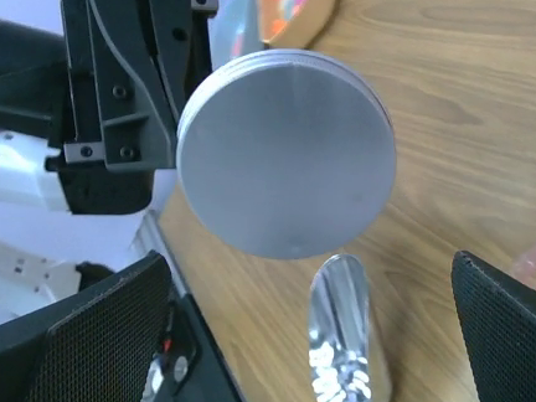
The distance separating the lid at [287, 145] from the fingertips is 4.7 cm.
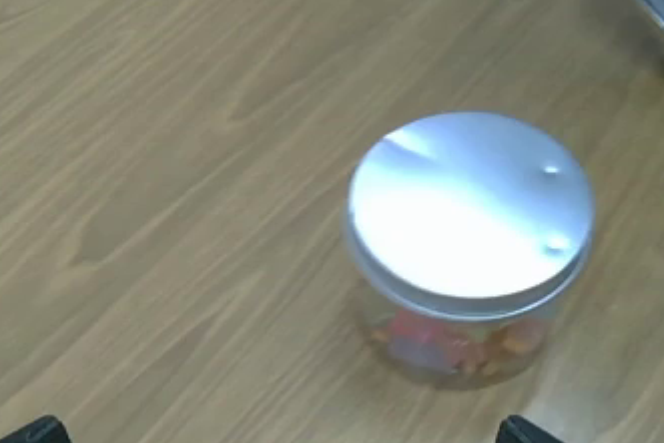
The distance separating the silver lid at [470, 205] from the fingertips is 14.7 cm.
